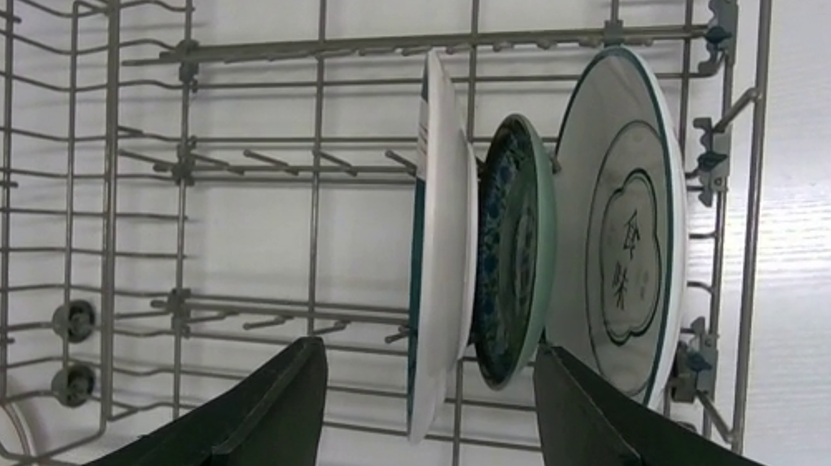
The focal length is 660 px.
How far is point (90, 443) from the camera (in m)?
0.54
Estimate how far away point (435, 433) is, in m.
0.46
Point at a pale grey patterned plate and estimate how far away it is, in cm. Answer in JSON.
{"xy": [622, 231], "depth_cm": 32.4}
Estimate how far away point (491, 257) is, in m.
0.41
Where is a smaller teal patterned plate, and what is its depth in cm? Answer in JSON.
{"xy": [511, 247], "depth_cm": 39.8}
